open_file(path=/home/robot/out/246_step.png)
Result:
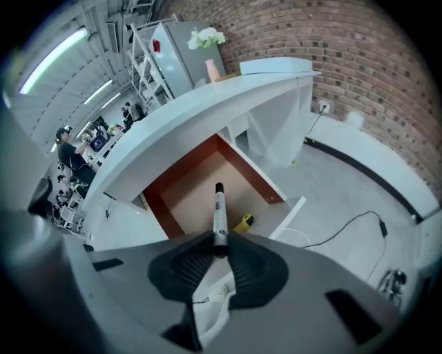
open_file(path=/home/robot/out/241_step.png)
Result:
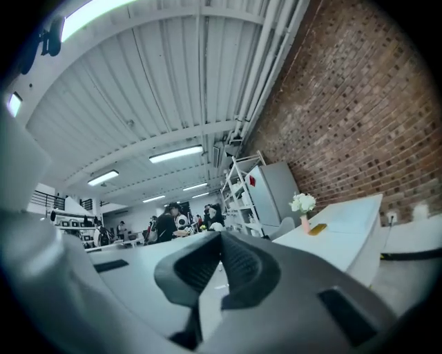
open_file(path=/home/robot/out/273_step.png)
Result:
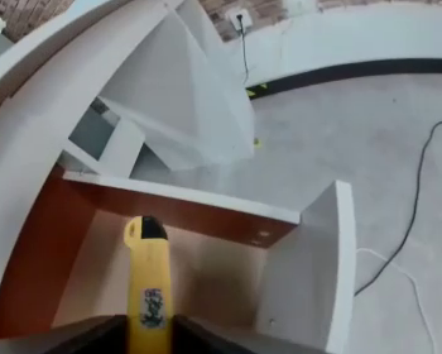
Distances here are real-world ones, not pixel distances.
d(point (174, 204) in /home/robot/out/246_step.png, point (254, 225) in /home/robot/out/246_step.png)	0.267 m.
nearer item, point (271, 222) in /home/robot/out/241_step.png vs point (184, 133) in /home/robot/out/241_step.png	Point (271, 222) in /home/robot/out/241_step.png.
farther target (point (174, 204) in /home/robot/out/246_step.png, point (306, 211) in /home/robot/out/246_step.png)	Point (306, 211) in /home/robot/out/246_step.png.
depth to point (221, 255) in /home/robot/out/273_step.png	0.246 m.
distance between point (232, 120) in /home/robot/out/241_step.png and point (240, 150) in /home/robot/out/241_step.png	1.026 m.
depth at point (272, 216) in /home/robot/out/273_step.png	0.182 m.
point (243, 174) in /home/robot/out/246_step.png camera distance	0.347 m.
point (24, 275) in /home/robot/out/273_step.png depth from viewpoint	0.122 m.
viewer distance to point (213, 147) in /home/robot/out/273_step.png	0.913 m.
